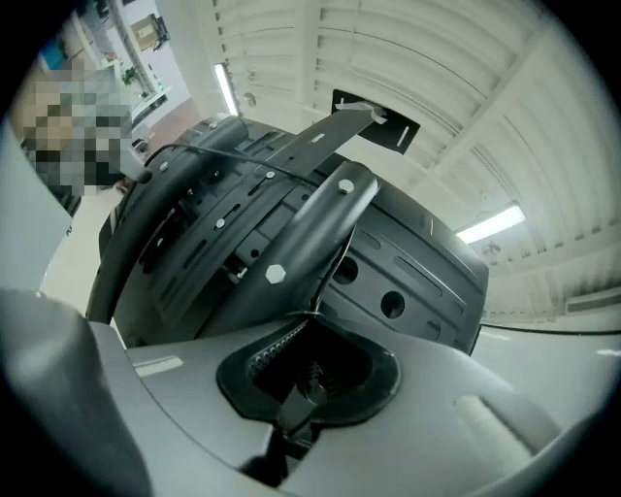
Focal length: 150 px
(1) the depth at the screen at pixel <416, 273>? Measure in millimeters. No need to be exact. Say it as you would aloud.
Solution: One hundred fifty-two millimetres
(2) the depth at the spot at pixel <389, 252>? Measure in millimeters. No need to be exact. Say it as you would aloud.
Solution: One hundred fifty-eight millimetres
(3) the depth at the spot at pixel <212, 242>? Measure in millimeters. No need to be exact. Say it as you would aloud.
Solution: One hundred fifty-two millimetres
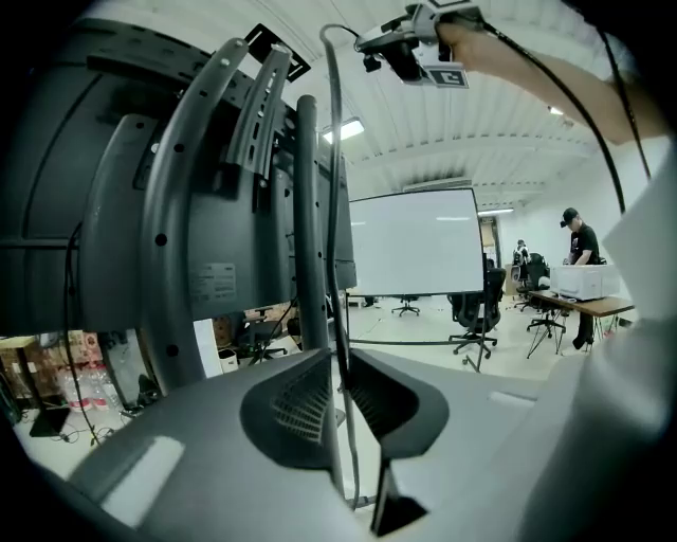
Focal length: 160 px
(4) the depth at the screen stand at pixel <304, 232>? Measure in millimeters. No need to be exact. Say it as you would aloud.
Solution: Two hundred fifty-six millimetres
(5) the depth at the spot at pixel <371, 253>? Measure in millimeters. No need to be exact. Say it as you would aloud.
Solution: One thousand three hundred sixty millimetres
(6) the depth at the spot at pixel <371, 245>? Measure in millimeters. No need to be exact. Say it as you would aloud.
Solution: One thousand three hundred sixty-one millimetres
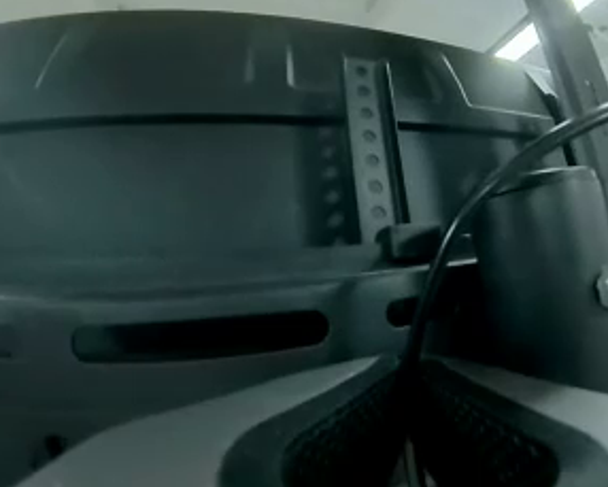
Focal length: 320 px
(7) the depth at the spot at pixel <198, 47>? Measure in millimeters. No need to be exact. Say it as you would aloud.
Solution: Two hundred twenty-four millimetres
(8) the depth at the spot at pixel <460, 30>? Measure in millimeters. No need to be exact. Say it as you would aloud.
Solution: One thousand five hundred thirty-five millimetres
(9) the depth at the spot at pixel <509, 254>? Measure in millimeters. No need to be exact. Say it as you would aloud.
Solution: Eighty-four millimetres
